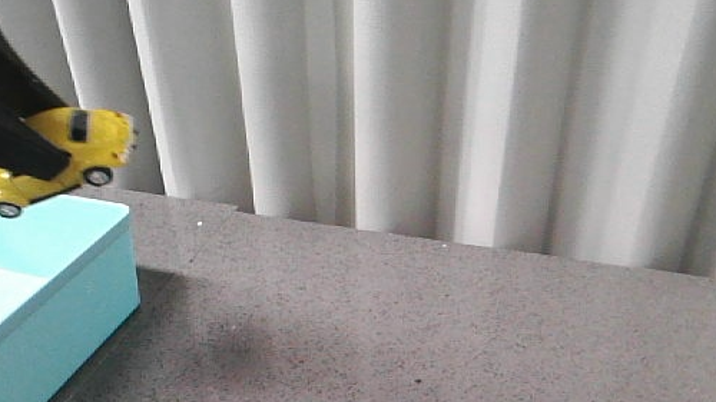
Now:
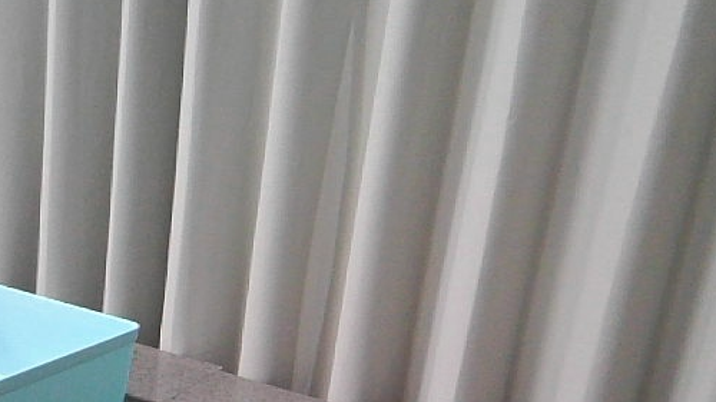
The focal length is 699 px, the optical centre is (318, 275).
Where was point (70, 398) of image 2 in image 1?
[77, 312]
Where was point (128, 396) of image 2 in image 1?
[143, 271]
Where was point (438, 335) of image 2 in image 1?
[471, 140]
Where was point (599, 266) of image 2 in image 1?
[666, 29]
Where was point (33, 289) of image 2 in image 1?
hidden
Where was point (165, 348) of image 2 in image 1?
[172, 193]
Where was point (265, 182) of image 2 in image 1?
out of view
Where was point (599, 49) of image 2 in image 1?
out of view
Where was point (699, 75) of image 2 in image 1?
out of view
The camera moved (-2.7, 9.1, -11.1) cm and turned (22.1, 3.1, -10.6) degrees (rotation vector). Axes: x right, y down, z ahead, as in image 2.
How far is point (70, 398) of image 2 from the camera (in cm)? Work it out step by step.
Match in image 1: (77, 312)
Lens distortion: small
Corrected for the turn = (77, 312) rotated by (-22.1, -3.1, 10.6) degrees = (-20, 548)
Shift in y = 548 - 398 = 150 px
Pixels from centre = 548 - 275 = 273 px
Depth = (focal length * move down - pixels from centre * move ahead) / shift = (699 * 9.1 - 273 * (-11.1)) / 150 = (6360.9 - (-3030.3)) / 150 = 9391.2 / 150 = 62.6 cm
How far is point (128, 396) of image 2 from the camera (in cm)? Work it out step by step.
Match in image 1: (143, 271)
Lens distortion: small
Corrected for the turn = (143, 271) rotated by (-22.1, -3.1, 10.6) degrees = (66, 514)
Shift in y = 514 - 396 = 118 px
Pixels from centre = 514 - 275 = 239 px
Depth = (focal length * move down - pixels from centre * move ahead) / shift = (699 * 9.1 - 239 * (-11.1)) / 118 = (6360.9 - (-2652.9)) / 118 = 9013.8 / 118 = 76.4 cm
